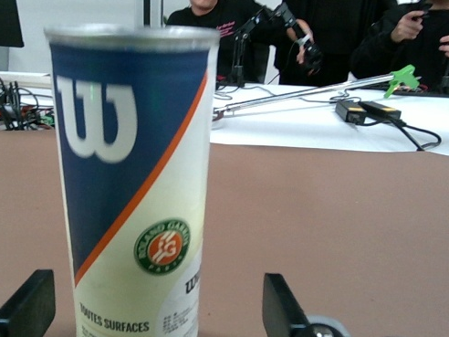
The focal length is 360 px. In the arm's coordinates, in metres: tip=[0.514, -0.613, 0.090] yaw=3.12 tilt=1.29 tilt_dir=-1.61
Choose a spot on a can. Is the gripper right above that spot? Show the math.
Can: at (133, 89)
Going straight down, the gripper lands at: (159, 293)
Error right in the picture: about -0.010 m
Error up in the picture: about -0.002 m
Picture right, in the arm's axes = (cos(yaw), sin(yaw)) = (cos(3.12), sin(3.12)) = (-1.000, 0.022)
Picture up, in the arm's axes = (-sin(yaw), cos(yaw)) = (-0.022, -1.000)
Move = error right * picture right + error up * picture up = -0.010 * (-1.000, 0.022) + (-0.002) * (-0.022, -1.000) = (0.010, 0.002) m
Goal = tip + move = (0.514, -0.613) + (0.010, 0.002) = (0.524, -0.611) m
Length of the move = sqrt(0.010^2 + 0.002^2) = 0.010 m
Lined up (within 0.02 m)? 0.010 < 0.02, so yes
